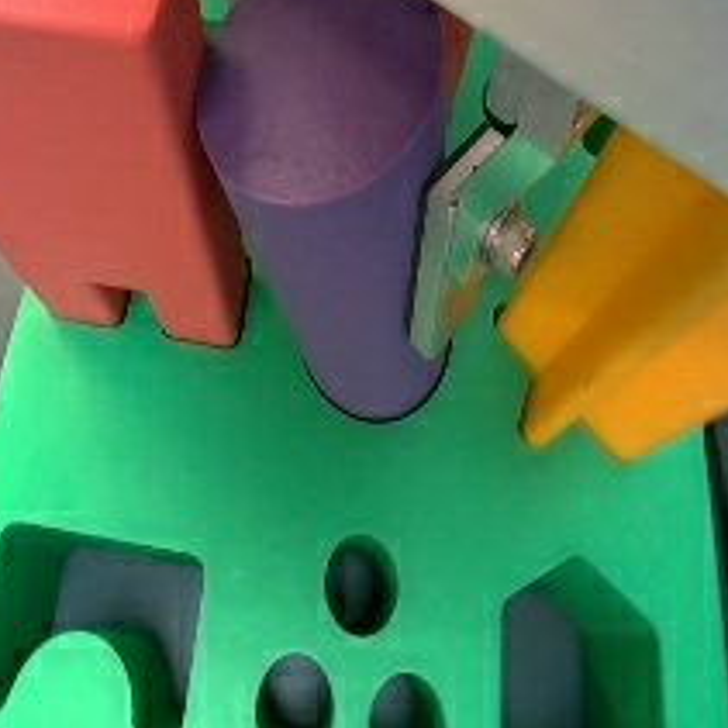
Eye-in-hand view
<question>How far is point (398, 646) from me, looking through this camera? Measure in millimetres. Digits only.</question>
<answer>157</answer>
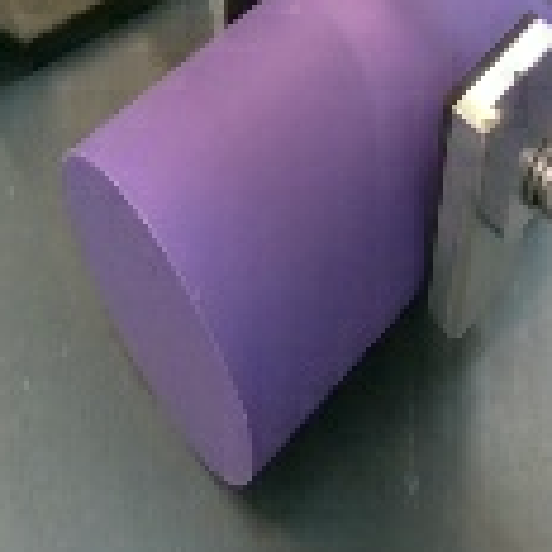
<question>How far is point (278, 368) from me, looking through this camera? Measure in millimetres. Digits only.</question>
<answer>120</answer>
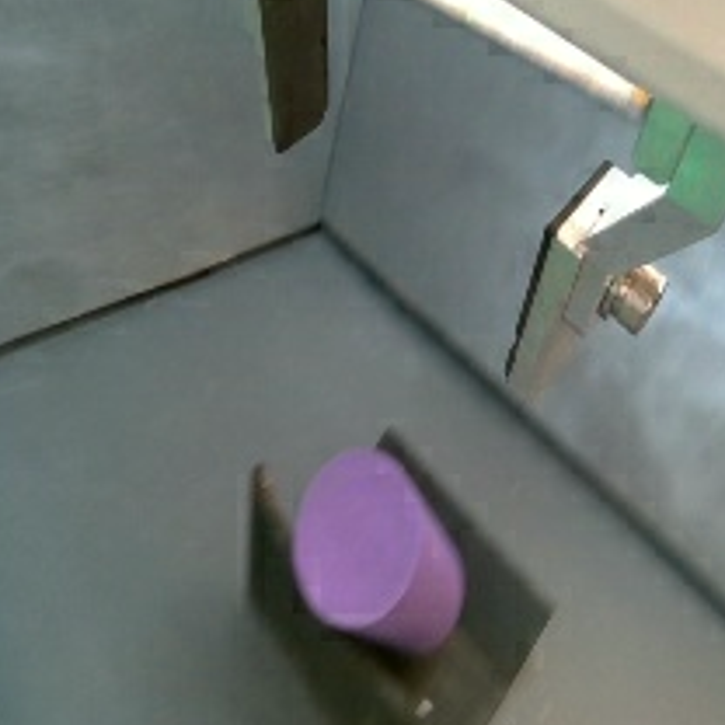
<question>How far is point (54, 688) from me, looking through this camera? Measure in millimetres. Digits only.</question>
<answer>252</answer>
